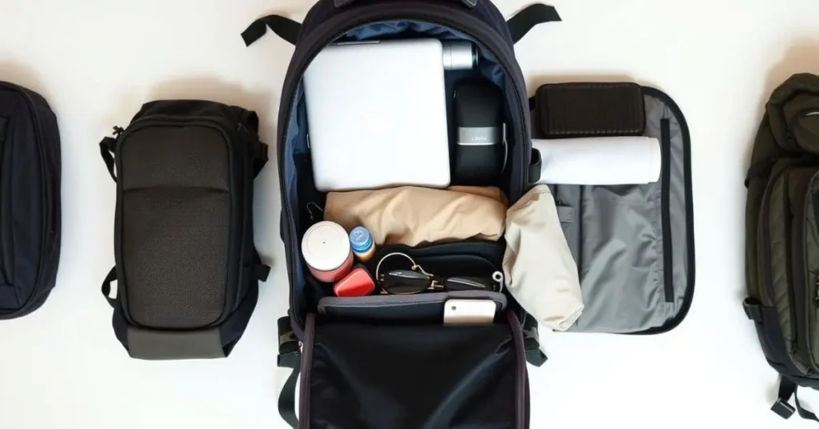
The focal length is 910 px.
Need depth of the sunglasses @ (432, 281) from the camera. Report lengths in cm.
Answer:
117 cm
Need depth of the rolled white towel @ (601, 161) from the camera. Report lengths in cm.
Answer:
126 cm
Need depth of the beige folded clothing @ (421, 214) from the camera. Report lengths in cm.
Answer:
119 cm
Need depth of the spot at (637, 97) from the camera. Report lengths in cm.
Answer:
130 cm
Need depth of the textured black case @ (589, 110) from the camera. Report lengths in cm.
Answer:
130 cm
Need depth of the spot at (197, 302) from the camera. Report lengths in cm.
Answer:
123 cm
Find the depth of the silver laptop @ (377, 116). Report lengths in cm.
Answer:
120 cm
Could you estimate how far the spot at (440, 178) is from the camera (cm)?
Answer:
122 cm
